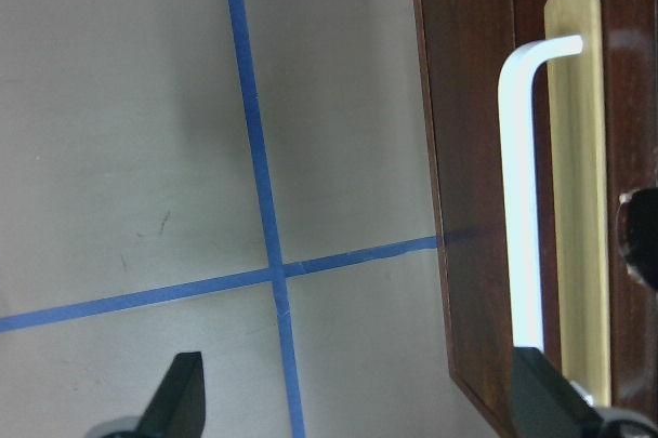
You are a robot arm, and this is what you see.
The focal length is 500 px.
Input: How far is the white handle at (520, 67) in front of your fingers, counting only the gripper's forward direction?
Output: About 4.6 centimeters along the axis.
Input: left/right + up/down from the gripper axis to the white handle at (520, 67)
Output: Move 6.7 centimeters right and 9.7 centimeters up.
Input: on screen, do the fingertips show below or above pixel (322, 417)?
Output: In the photo, the fingertips are above pixel (322, 417).
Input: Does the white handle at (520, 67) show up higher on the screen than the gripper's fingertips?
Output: Yes.
